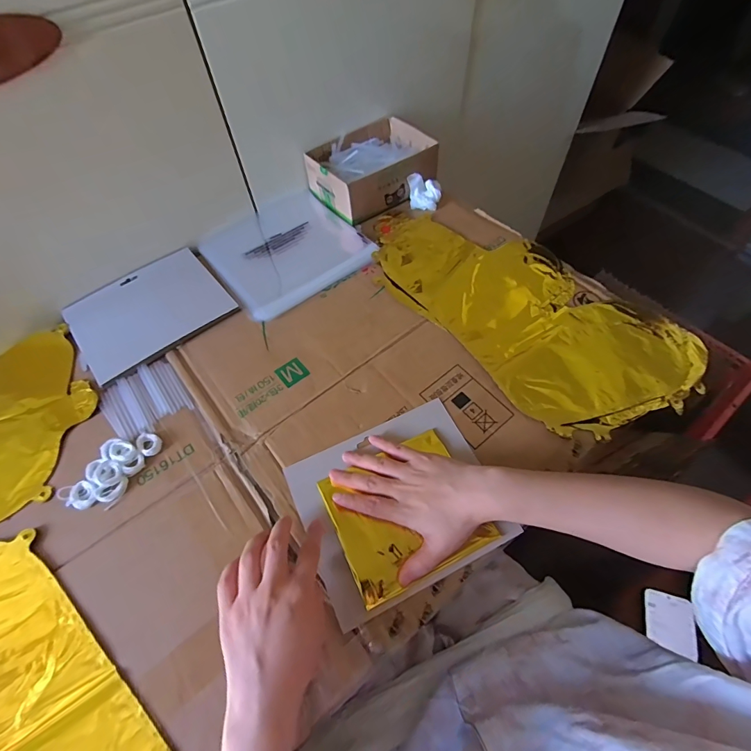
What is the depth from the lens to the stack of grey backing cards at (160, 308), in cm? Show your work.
Edge pixels: (80, 354), (217, 278)
Physical span across the view ≈ 21.1 cm
Span in pixels = √((217 − 80)² + (354 − 278)²) = 157 px
Focal length ≈ 400 px
Distance = focal length × physical span / span in pixels = 400 × 21.1 / 157 = 53.8 cm
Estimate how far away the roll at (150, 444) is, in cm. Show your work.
Edge pixels: (135, 444), (162, 444)
Physical span across the view ≈ 3.0 cm
Span in pixels = 162 − 135 = 27 px
Distance = focal length × physical span / span in pixels = 400 × 3.0 / 27 = 44.4 cm
